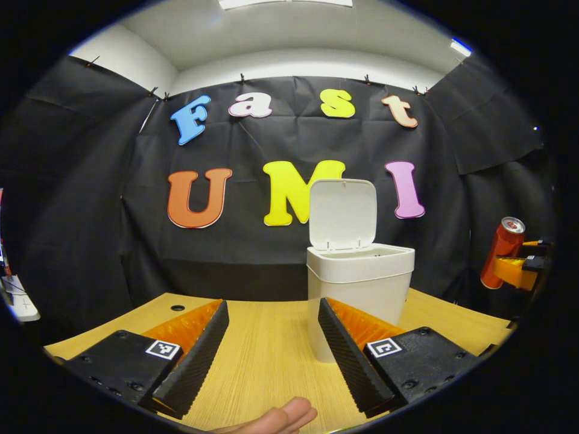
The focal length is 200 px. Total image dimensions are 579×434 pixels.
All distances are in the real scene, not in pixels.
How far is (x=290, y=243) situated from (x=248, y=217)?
0.641 feet

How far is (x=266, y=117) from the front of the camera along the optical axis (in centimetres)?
81.8

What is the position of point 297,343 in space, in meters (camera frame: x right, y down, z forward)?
(0.026, 0.373, 0.400)

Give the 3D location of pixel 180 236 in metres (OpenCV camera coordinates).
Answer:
(-0.442, 0.089, 0.688)

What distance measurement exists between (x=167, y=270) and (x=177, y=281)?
62 millimetres

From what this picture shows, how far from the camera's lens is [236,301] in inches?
26.69

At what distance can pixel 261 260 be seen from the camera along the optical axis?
2.311 feet

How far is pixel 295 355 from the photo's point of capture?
0.343m

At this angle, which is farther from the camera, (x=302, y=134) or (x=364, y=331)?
(x=302, y=134)

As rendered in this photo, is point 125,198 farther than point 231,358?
Yes

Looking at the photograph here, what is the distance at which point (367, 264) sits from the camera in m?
0.289

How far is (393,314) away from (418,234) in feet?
1.815

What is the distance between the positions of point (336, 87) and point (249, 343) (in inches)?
54.87

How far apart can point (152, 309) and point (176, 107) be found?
1.148 metres

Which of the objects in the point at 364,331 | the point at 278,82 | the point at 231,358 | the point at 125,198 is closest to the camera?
the point at 364,331

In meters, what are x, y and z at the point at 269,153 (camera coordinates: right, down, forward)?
(-0.084, -0.311, 0.786)

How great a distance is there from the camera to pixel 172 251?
0.670m

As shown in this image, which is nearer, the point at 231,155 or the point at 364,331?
the point at 364,331

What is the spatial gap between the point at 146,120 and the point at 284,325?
1.268m

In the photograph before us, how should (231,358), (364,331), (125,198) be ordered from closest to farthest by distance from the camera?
(364,331) < (231,358) < (125,198)

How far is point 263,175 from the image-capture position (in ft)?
2.556

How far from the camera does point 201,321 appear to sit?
9.7cm

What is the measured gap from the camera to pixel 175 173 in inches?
28.92
